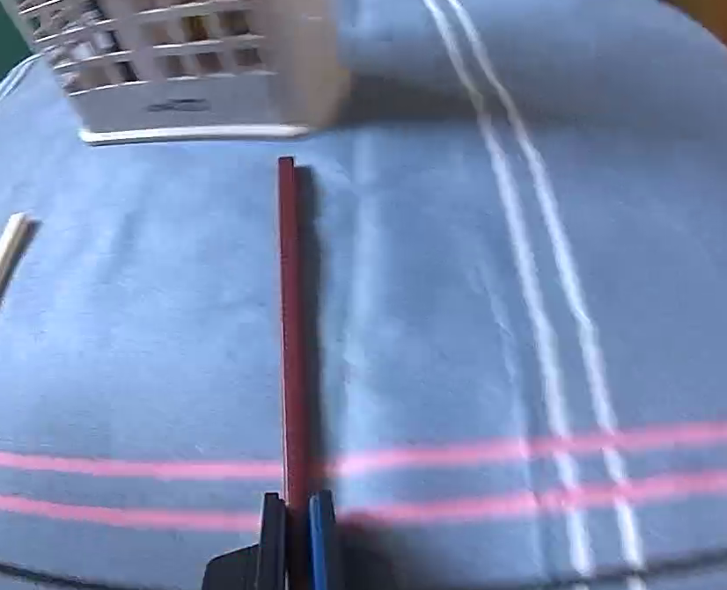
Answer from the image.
Which object, the surface at <5, 52> or the dark red chopstick located at <291, 329>, has more distance to the camera?

surface at <5, 52>

Can you tell how far the surface at <248, 232> is from the camera (m)?

0.188

Tell me the distance from the camera to the surface at <355, 326>. I need it in m.

0.157

Range to the surface at <530, 139> (m)?

0.205

